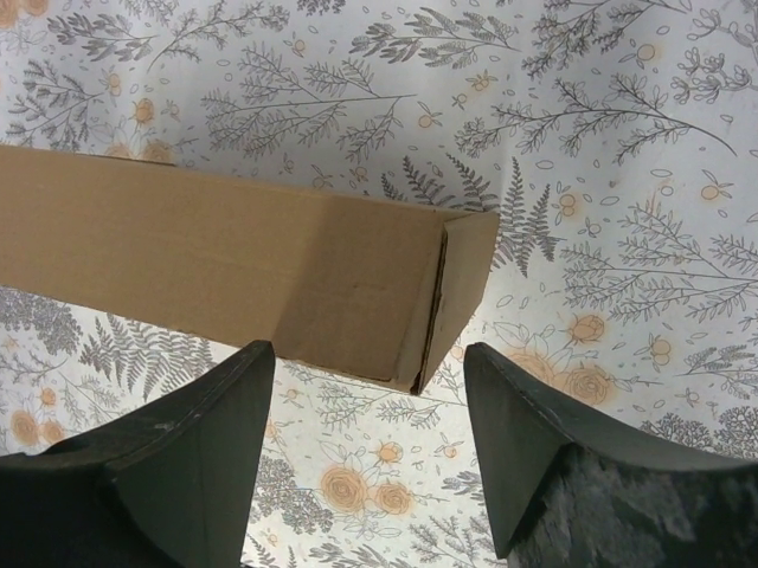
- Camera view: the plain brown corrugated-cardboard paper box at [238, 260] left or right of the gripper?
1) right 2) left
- 2)
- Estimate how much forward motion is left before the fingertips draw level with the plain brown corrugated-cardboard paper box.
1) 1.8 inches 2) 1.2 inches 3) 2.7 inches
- 1)
